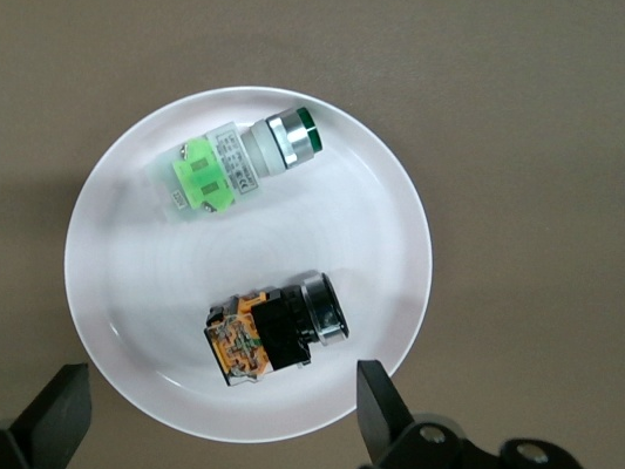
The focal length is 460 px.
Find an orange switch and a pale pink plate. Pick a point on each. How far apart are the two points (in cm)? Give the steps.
Orange switch: pixel (274, 334), depth ≈ 22.0 cm
Pale pink plate: pixel (344, 228), depth ≈ 24.1 cm
Difference across the image ≈ 6.3 cm
Depth difference = 24.1 - 22.0 = 2.1 cm
Total distance = √(difference across the image² + depth difference²) = √(6.3² + 2.1²) = 6.6 cm
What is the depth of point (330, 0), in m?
0.228
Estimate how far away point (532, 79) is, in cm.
23.5
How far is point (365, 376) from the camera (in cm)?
13.5
